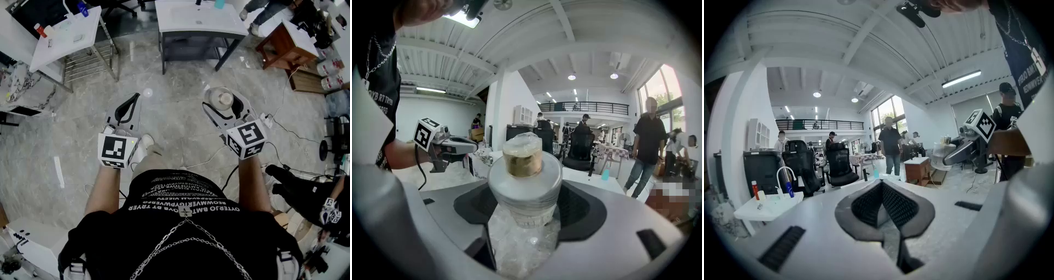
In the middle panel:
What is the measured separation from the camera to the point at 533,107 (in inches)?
170.00

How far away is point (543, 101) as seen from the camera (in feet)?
27.616

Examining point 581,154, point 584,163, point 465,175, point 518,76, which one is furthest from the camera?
point 518,76

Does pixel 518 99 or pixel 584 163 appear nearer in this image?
pixel 584 163

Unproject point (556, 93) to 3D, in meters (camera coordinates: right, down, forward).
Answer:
(2.987, -4.646, 7.562)

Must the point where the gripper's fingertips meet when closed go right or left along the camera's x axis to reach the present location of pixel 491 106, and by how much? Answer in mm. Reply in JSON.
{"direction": "left", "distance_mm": 1140}

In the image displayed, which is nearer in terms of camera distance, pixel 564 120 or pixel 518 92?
pixel 518 92

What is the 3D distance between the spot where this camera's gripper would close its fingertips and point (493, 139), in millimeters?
1849

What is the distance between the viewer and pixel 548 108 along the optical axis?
7222mm

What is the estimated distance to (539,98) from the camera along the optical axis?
8356 millimetres

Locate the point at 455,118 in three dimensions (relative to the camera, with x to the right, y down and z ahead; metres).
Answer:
(-3.935, -1.120, 3.655)

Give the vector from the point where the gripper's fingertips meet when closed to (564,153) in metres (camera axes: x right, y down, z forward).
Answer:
(0.762, 0.238, 1.488)

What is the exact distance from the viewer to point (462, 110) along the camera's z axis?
3.827 meters

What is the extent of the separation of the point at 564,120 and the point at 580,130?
18.677 ft

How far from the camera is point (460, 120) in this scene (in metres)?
3.861

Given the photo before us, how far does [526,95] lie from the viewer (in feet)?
12.095

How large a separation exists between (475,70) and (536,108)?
347.8 cm

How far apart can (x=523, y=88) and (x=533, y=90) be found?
4608 mm

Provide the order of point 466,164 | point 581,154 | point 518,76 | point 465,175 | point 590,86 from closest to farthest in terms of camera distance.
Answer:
point 581,154, point 465,175, point 466,164, point 518,76, point 590,86

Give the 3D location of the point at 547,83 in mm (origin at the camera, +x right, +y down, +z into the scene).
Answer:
(1748, -4987, 6535)

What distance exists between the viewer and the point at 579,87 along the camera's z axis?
215.89 inches

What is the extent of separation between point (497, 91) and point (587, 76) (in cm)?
739.3

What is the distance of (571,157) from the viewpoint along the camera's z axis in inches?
66.37

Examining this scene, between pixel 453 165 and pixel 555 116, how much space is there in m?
7.094

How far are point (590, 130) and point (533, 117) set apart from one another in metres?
3.213

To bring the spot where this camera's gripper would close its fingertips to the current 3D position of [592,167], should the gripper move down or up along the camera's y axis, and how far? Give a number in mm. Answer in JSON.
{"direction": "down", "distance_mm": 296}

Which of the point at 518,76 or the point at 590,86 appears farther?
the point at 590,86
